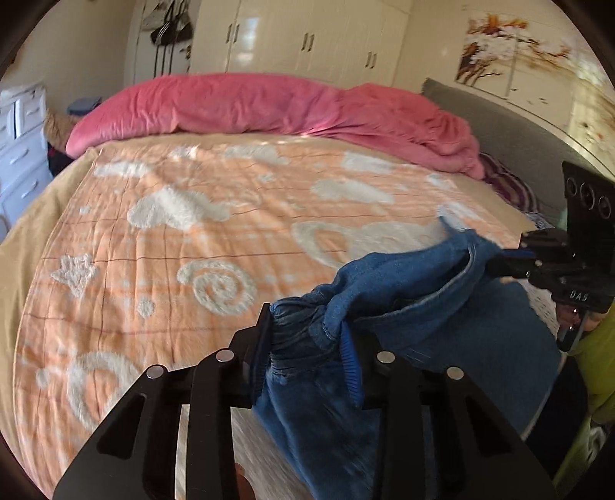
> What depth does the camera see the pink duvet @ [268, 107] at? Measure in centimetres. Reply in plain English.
Relative to the camera, the pink duvet @ [268, 107] sits at a depth of 60.0 centimetres.
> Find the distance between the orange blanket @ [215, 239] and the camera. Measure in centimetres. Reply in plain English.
The orange blanket @ [215, 239] sits 24.6 centimetres from the camera.
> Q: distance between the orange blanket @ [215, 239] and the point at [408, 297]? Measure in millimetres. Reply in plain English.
Measured in 3D, the distance from the orange blanket @ [215, 239] to the point at [408, 297] is 204 millimetres.
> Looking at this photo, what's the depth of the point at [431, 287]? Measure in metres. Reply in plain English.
The point at [431, 287] lies at roughly 0.122 metres from the camera.
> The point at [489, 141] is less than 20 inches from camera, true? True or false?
False.
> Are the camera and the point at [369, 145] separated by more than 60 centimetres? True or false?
True.
